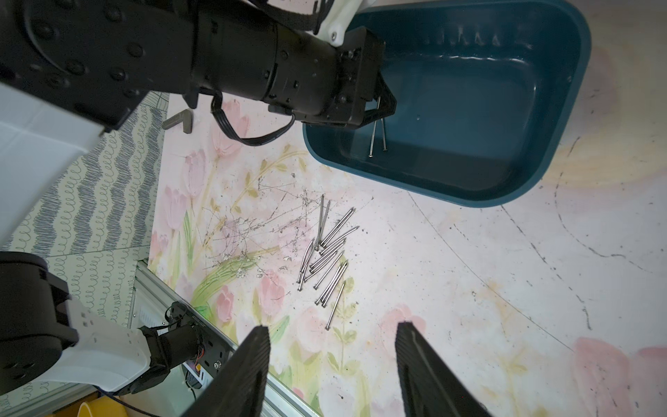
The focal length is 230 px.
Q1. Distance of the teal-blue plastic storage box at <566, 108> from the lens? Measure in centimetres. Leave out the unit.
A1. 17.4

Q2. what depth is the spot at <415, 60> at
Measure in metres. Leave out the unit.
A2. 0.286

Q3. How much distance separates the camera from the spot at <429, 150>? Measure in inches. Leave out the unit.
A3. 11.0

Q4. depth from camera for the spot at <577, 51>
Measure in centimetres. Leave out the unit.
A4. 17.4

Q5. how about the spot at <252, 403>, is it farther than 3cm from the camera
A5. Yes

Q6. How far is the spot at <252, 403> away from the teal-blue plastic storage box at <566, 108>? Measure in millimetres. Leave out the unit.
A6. 258

